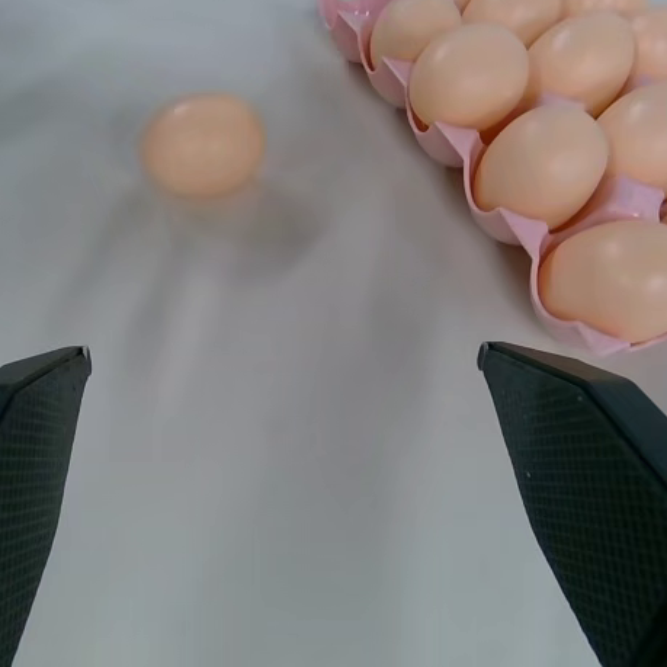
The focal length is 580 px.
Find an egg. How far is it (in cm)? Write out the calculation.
Location: (205, 144)
Edges: (141, 146), (263, 146)
Size in the image = 263 - 141 = 122 px
Physical size ≈ 4.9 cm
Distance from the camera = focal length * physical size / size in the image = 580 * 4.9 / 122 = 23.3 cm
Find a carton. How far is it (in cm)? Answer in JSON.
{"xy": [616, 204], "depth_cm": 20.1}
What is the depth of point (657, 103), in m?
0.213
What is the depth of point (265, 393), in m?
0.194
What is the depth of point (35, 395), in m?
0.077
